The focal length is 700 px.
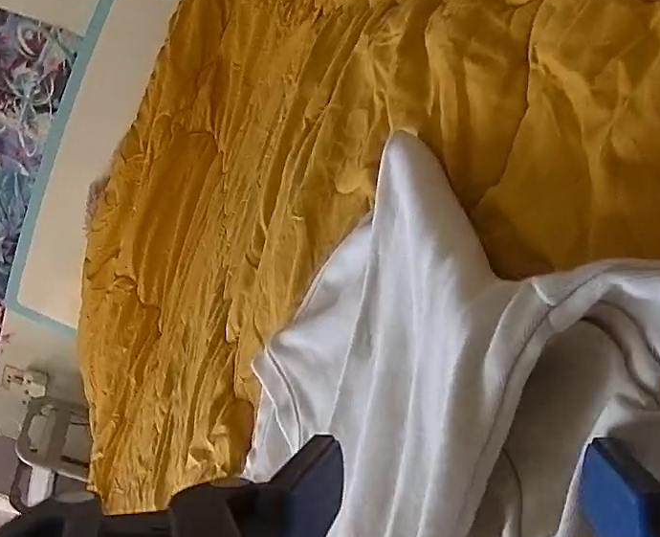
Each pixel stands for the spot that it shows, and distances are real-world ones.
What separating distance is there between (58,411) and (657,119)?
202.2 cm

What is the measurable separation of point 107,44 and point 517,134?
170.9 centimetres

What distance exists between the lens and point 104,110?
181.8 centimetres

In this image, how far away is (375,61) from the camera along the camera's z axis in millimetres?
492

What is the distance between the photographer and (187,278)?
125.8cm

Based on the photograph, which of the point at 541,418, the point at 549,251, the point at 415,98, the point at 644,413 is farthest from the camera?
the point at 415,98

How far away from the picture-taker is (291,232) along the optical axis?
20.71 inches

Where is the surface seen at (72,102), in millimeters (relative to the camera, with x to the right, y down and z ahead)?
(-702, -437, 1808)

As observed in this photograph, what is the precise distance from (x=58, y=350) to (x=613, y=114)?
83.28 inches

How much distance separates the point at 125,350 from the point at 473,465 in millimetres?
1394

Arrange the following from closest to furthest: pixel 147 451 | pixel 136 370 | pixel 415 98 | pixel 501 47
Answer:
1. pixel 501 47
2. pixel 415 98
3. pixel 147 451
4. pixel 136 370

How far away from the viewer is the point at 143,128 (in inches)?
61.83

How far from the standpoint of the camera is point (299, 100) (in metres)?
0.68

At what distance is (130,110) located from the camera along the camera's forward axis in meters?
1.82

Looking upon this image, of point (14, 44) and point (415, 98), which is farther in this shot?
point (14, 44)

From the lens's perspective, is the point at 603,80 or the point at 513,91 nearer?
the point at 603,80

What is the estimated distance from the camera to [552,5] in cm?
27.7

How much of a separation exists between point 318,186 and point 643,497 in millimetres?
434

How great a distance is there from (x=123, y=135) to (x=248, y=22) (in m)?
0.59

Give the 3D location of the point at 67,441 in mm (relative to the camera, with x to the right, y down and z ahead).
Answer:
(-742, 465, 1863)

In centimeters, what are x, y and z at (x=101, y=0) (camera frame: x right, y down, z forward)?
(-61.6, -68.9, 172.4)

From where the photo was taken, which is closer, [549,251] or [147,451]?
[549,251]

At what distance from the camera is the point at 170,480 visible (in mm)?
835
